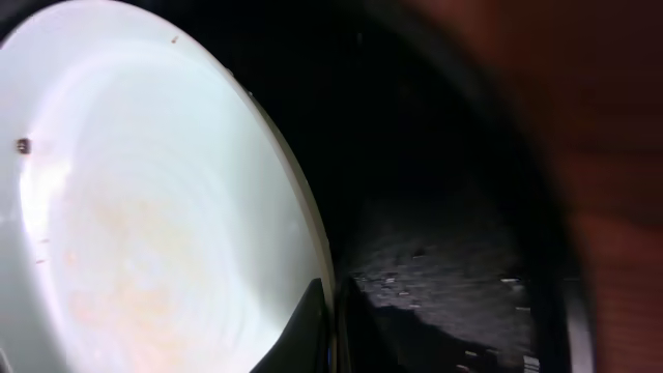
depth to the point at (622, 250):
12.9 cm
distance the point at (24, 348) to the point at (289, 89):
16.6 cm
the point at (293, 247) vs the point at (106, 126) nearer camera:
the point at (293, 247)
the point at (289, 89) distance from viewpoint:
15.5 cm
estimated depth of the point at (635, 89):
13.0 cm
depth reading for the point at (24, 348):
14.9 cm
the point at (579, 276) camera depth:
13.2 cm
